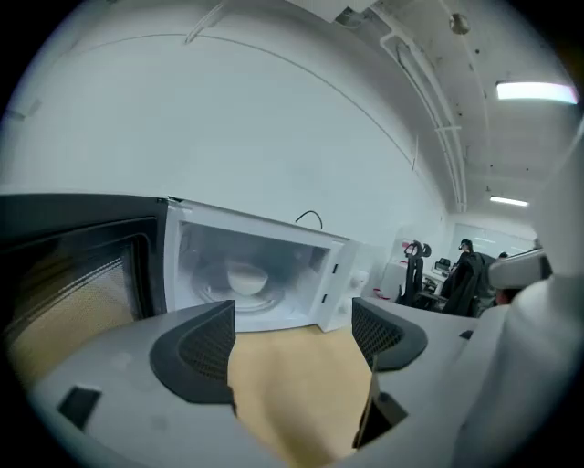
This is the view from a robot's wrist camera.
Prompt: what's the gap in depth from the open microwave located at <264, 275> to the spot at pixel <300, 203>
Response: 499 millimetres

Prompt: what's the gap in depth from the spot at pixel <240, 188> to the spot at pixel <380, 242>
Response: 595 millimetres

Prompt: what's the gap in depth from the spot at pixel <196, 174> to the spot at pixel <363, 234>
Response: 570 millimetres

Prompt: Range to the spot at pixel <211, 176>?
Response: 589 millimetres

